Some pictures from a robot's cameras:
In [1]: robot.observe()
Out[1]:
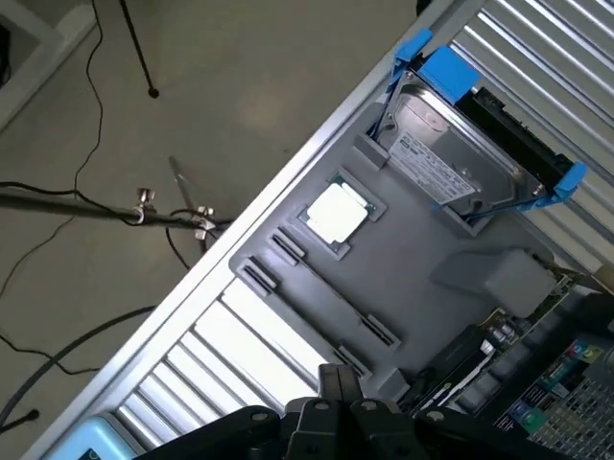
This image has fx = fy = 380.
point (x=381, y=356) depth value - 33.3 cm
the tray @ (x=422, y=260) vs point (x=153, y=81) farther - point (x=153, y=81)
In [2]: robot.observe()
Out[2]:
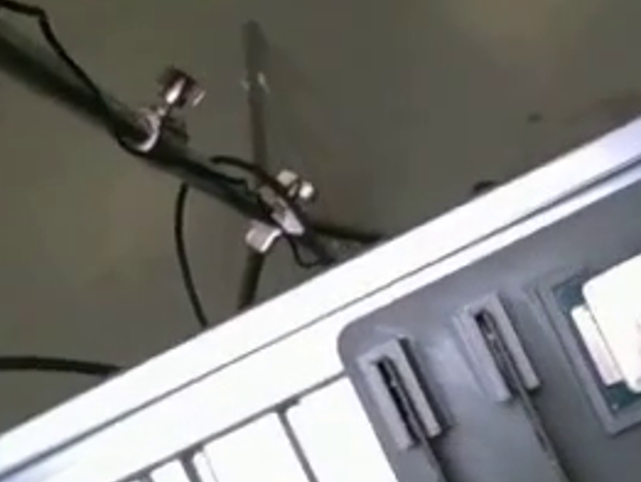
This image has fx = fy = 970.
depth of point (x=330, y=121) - 126.5 cm
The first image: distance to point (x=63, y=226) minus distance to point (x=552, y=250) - 91.4 cm
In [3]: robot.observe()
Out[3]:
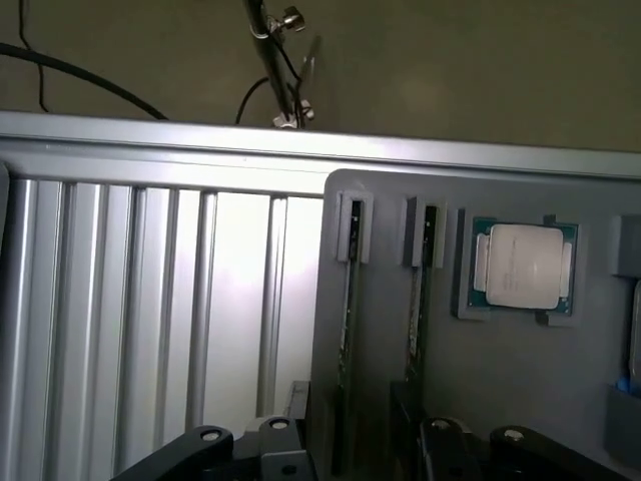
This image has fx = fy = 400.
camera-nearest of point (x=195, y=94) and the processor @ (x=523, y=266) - the processor @ (x=523, y=266)
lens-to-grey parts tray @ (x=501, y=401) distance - 21.1 cm
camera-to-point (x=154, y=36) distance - 107.5 cm
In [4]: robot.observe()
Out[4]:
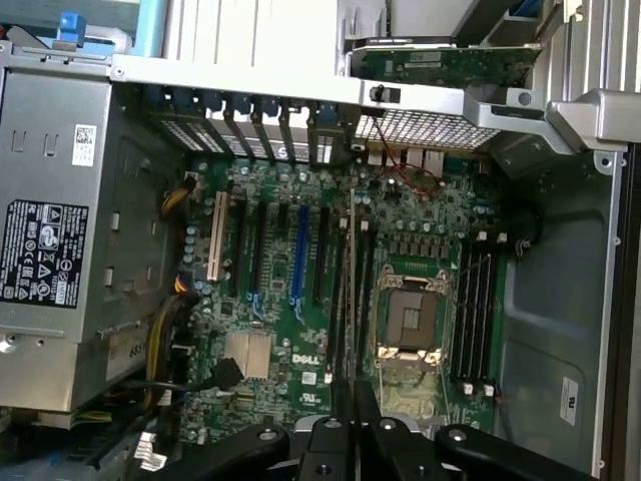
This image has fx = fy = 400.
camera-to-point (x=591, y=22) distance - 42.8 cm
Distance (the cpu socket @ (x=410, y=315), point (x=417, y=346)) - 3.1 cm
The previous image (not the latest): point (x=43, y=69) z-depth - 107.6 cm
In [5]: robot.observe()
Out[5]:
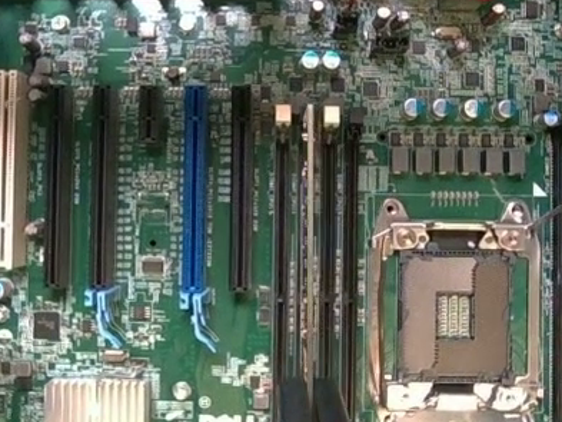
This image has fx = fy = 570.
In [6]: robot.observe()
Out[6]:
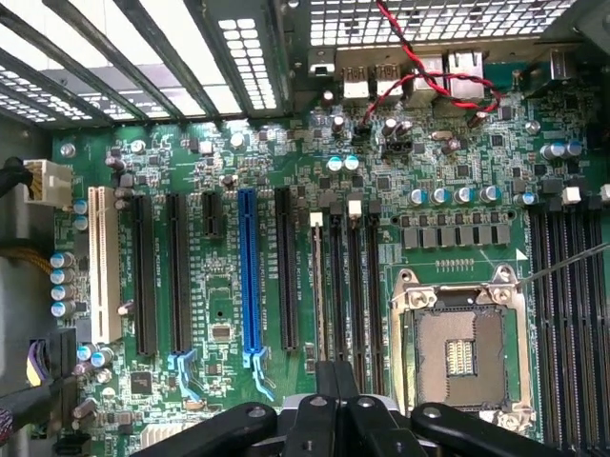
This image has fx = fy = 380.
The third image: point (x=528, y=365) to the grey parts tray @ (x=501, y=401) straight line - 2.4 cm
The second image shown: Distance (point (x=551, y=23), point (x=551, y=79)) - 7.3 cm
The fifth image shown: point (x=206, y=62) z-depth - 25.3 cm
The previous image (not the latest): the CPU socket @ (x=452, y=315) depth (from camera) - 25.5 cm
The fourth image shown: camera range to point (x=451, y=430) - 10.3 cm
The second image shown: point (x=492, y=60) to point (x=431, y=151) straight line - 14.0 cm
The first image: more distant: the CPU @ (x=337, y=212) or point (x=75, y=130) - point (x=75, y=130)
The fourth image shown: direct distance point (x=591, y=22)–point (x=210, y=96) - 42.8 cm
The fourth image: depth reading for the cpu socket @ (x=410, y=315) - 39.2 cm
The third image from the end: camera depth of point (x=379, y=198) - 39.7 cm
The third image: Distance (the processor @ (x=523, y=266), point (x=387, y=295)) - 7.0 cm
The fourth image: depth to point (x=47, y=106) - 24.5 cm
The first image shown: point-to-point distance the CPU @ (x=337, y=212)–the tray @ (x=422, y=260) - 8.8 cm
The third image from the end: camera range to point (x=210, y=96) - 27.1 cm
